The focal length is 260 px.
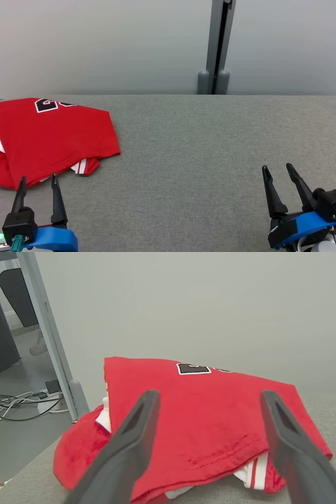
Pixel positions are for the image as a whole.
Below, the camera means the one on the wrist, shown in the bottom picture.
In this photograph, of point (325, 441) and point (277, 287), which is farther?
point (277, 287)

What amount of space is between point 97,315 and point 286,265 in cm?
54.8

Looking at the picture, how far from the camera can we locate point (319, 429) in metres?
0.303

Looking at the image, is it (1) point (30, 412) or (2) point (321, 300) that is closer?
(2) point (321, 300)

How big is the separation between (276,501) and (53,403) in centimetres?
127.6

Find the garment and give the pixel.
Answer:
(196, 420)

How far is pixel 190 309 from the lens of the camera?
2.320ft

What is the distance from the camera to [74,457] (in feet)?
0.979

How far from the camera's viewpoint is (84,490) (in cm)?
6.8

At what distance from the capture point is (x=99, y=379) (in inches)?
36.59

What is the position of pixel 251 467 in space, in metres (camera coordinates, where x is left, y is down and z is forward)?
(-0.077, 0.084, 0.234)

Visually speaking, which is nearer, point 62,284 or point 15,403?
point 62,284

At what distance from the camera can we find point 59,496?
0.304m

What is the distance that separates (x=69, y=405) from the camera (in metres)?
1.108

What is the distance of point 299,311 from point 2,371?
1931 mm

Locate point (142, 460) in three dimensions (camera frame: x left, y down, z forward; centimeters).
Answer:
(0.8, 2.5, 8.3)

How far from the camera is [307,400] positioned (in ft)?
1.244

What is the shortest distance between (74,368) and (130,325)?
283 mm
